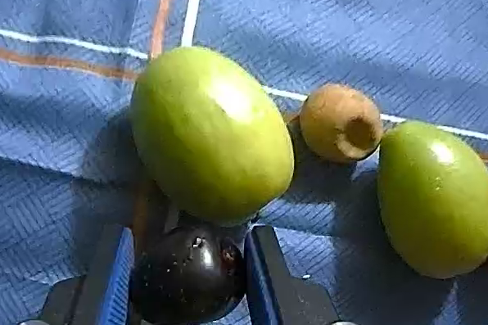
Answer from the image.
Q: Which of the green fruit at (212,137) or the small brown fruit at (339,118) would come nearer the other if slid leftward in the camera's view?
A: The small brown fruit
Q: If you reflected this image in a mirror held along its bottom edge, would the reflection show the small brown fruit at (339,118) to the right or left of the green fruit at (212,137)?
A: Right
